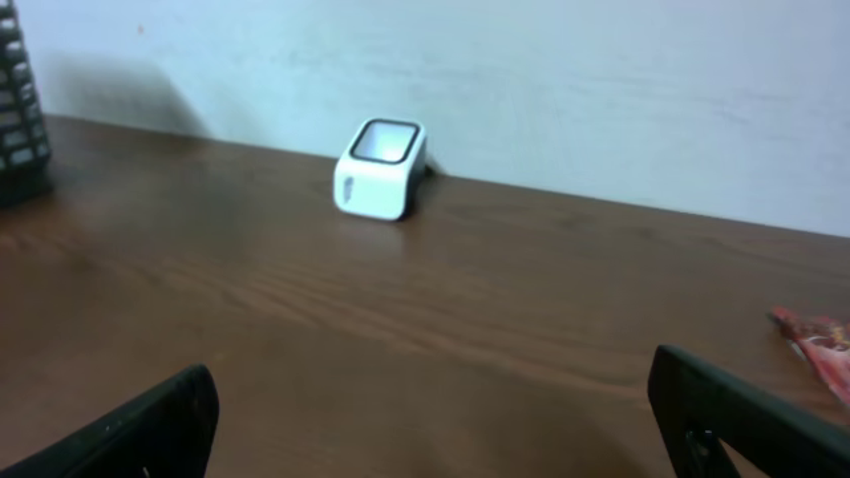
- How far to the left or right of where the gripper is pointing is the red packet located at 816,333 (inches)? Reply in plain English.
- Compared with the fingertips, the red packet located at 816,333 sits off to the side by 12 in to the right.
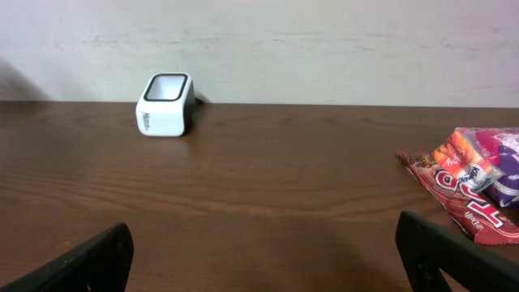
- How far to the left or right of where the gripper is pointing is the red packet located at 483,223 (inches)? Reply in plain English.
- Compared with the fingertips, the red packet located at 483,223 sits off to the side by 9 in to the right.
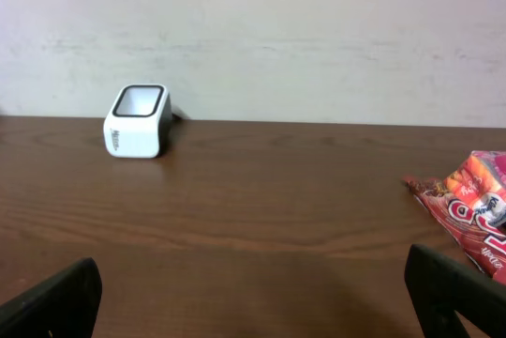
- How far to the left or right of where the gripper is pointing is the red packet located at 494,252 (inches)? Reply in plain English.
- Compared with the fingertips, the red packet located at 494,252 sits off to the side by 9 in to the right.
